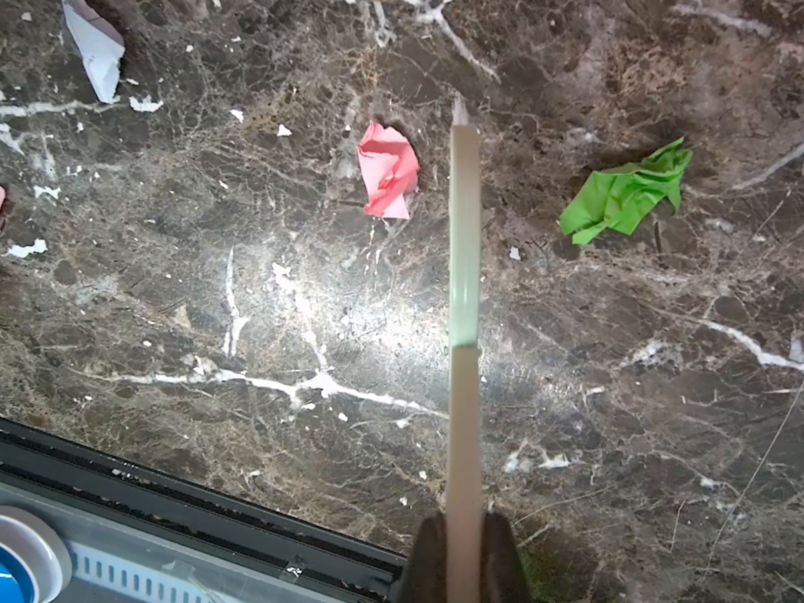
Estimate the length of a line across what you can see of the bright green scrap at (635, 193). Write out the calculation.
Physical size ~ 6.4 cm
Edge pixels: (561, 222), (682, 176)
Size in pixels = sqrt((682 - 561)**2 + (222 - 176)**2) = 129 px
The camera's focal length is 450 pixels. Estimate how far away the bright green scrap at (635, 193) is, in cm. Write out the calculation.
Distance = focal length * physical size / size in pixels = 450 * 6.4 / 129 = 22.3 cm
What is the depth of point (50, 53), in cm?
26.3
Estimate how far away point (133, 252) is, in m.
0.293
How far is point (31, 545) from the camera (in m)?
0.351
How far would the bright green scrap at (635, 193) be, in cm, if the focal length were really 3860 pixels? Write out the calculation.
Distance = focal length * physical size / size in pixels = 3860 * 6.4 / 129 = 191.5 cm
